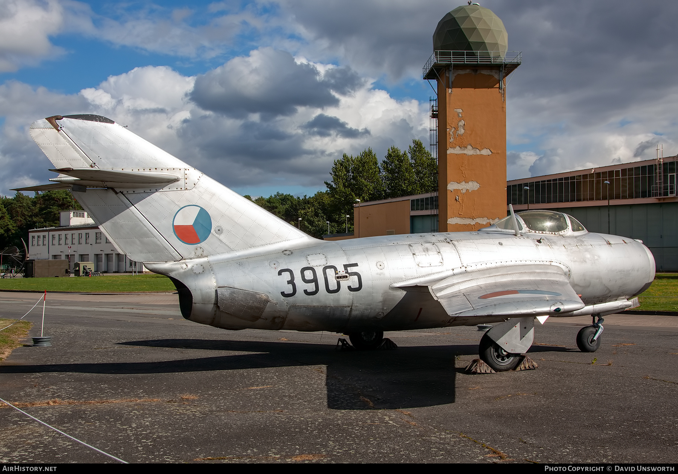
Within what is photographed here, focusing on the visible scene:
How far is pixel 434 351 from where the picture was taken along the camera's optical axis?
1088 centimetres

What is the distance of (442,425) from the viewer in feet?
19.3

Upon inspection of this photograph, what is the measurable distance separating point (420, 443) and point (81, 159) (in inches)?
264

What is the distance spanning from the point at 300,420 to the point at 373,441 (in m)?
1.16

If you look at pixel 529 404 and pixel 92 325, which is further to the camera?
pixel 92 325

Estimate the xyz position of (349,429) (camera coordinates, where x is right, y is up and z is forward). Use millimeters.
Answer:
(124, -2225, 5723)

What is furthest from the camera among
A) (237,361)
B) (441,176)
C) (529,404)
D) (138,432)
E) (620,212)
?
(620,212)

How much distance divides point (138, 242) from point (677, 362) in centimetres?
1001

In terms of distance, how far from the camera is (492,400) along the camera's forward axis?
7031 millimetres

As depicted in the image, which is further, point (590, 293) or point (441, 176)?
point (441, 176)

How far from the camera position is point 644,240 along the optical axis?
163 ft

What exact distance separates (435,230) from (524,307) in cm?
4737

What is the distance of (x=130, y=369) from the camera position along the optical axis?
928cm

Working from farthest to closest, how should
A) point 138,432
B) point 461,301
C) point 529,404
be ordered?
point 461,301 → point 529,404 → point 138,432

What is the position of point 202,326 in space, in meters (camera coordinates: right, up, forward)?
(-4.34, -2.85, 15.82)

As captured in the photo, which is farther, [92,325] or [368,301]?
[92,325]

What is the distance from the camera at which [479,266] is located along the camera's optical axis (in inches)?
368

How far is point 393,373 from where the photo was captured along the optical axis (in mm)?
8719

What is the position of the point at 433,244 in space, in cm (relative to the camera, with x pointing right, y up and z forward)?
(181, -14, 952)

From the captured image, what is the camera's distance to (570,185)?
52.9m

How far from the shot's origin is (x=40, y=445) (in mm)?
5203

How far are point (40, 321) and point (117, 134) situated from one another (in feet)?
39.6

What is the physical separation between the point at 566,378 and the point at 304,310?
4512 mm
